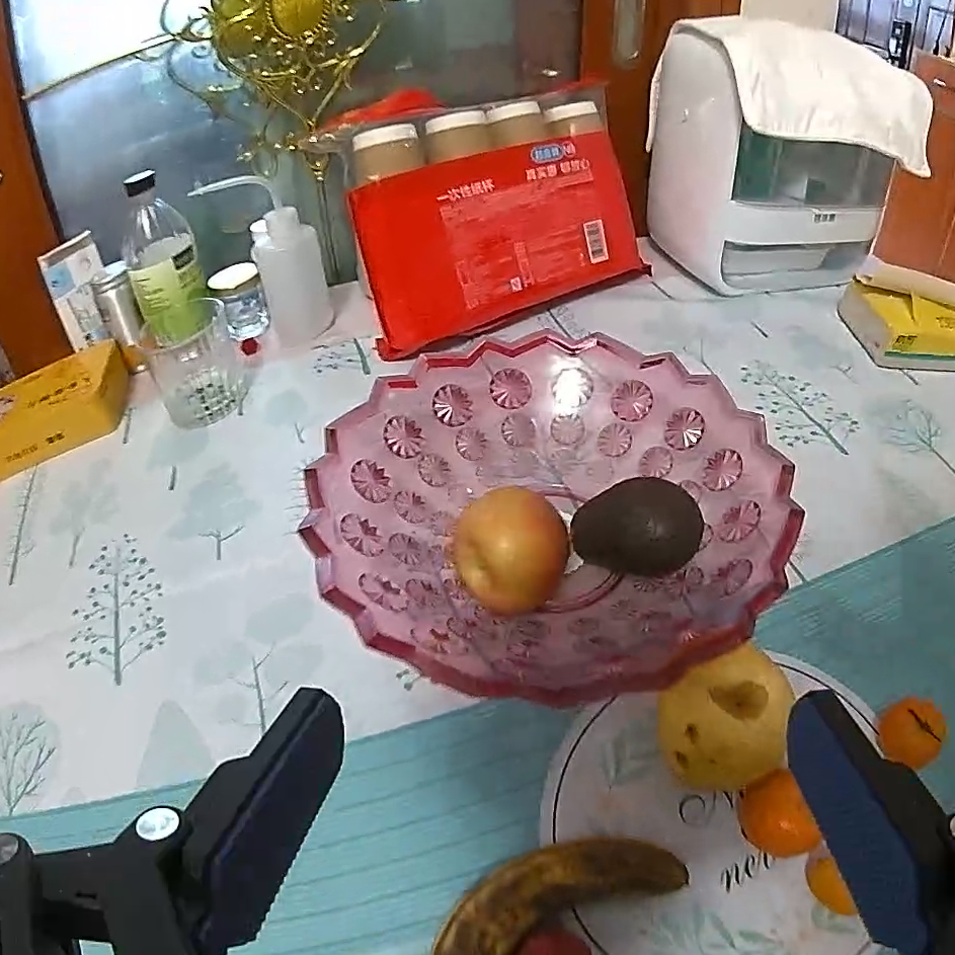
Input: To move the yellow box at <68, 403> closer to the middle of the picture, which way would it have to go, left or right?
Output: right
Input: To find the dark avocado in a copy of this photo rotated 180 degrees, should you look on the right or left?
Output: left
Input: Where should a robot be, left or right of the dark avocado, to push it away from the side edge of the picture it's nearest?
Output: right
